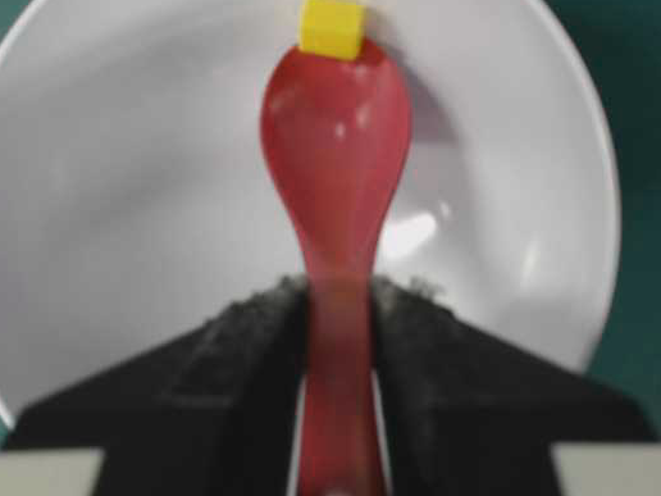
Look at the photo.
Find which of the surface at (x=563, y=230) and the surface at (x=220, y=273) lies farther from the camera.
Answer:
The surface at (x=220, y=273)
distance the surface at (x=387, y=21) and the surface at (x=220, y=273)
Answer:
3.2 inches
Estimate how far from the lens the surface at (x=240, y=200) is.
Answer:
9.2 inches
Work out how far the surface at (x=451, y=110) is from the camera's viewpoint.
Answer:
8.4 inches
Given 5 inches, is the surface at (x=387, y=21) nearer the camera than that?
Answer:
No
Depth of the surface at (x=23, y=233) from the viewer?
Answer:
8.3 inches
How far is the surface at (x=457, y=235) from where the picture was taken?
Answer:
8.7 inches
